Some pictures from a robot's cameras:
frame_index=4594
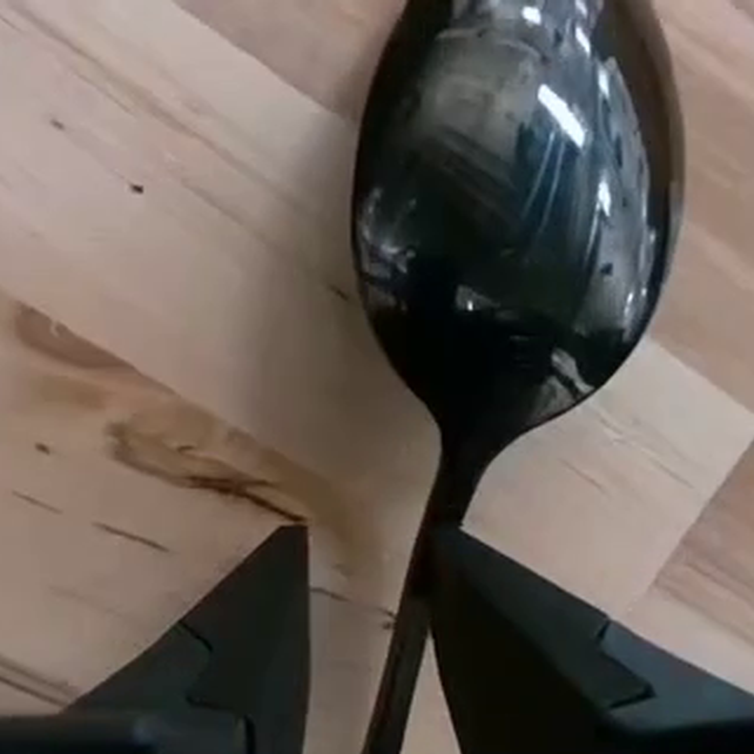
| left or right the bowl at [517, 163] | right |
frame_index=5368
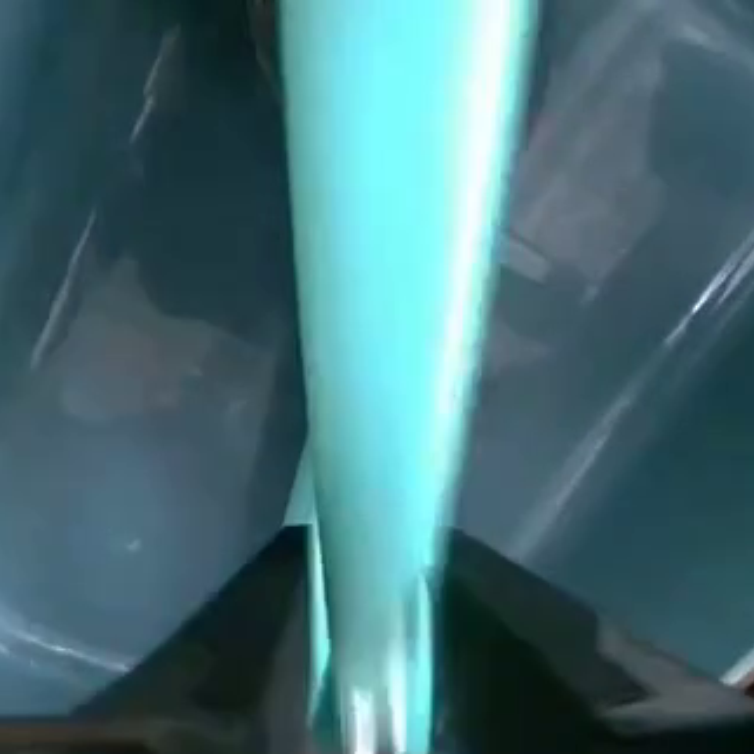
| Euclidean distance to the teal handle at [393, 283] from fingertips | 50 mm |
